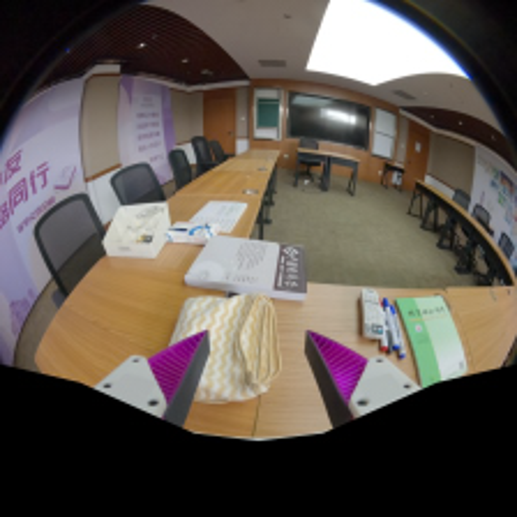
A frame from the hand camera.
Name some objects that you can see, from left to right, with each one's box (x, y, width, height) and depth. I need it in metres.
1. white storage box: [104, 203, 67, 55]; 0.557 m
2. black mesh chair: [111, 162, 55, 43]; 1.245 m
3. white storage box: [166, 222, 53, 23]; 0.622 m
4. black mesh chair: [168, 148, 24, 44]; 1.720 m
5. yellow white striped cloth: [171, 295, 111, 109]; 0.259 m
6. thick gray book: [185, 235, 122, 65]; 0.488 m
7. black mesh chair: [192, 136, 25, 39]; 2.257 m
8. wooden door: [203, 88, 32, 67]; 4.263 m
9. black mesh chair: [210, 141, 23, 23]; 2.838 m
10. large black screen: [289, 92, 80, 58]; 4.187 m
11. black mesh chair: [293, 136, 28, 49]; 4.084 m
12. wooden desk: [295, 148, 65, 48]; 3.308 m

